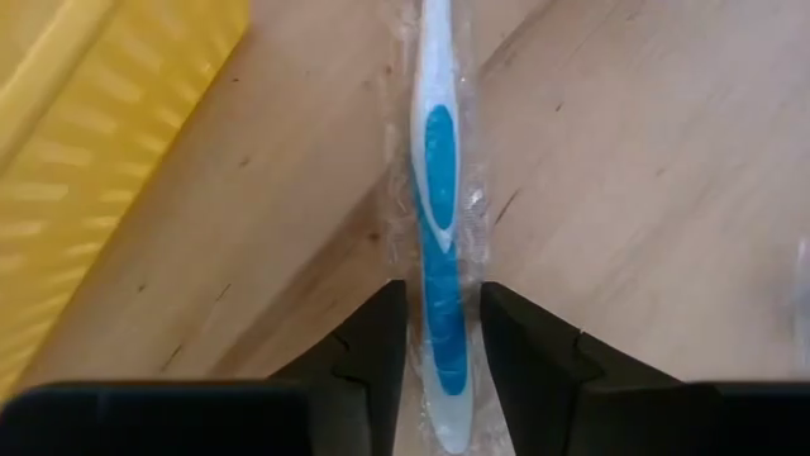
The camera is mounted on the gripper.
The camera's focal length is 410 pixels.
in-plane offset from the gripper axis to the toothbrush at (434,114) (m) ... 0.004 left, 0.048 up
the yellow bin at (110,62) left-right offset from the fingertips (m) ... 0.058 left
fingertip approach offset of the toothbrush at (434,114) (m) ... 0.010
